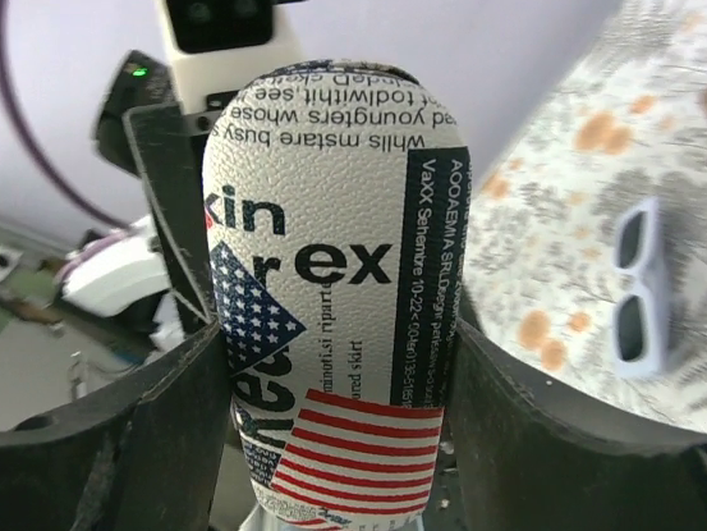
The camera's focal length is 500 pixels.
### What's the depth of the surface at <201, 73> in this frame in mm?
206

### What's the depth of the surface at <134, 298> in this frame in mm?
452

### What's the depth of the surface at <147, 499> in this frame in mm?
80

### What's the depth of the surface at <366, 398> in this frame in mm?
134

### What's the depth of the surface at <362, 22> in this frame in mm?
642

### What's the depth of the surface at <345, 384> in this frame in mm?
132

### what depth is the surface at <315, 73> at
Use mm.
104

